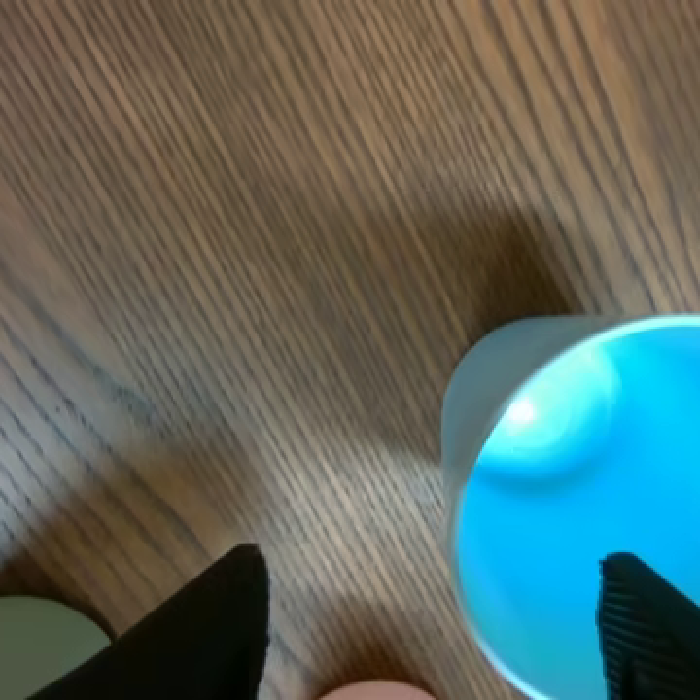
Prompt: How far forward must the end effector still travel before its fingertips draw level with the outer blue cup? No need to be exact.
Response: about 8 centimeters

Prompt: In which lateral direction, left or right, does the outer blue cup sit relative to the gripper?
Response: right

